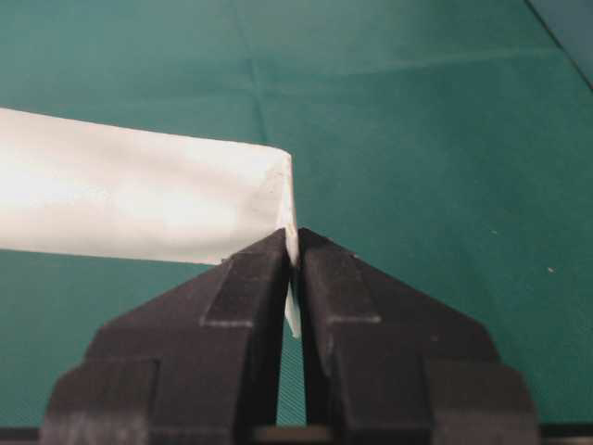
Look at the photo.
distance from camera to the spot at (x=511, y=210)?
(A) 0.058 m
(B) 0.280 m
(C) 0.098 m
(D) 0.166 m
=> (B) 0.280 m
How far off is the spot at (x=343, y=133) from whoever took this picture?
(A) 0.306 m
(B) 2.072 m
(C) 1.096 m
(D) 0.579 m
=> (A) 0.306 m
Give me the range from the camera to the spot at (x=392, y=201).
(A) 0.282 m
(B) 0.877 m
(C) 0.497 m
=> (A) 0.282 m
